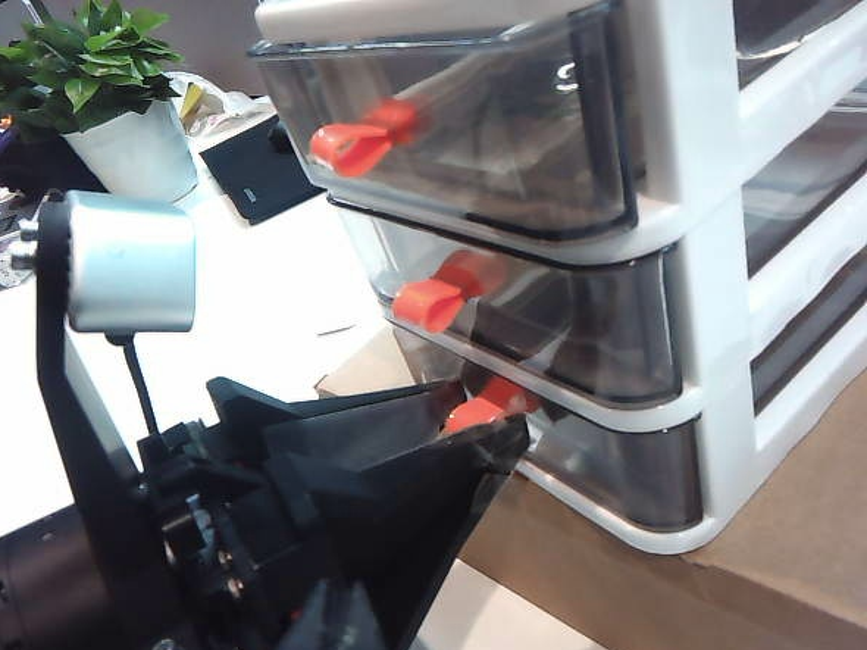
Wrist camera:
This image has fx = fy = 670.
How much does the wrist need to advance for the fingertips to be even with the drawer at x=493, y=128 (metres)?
0.085
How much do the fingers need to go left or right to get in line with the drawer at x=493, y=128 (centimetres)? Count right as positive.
2.6
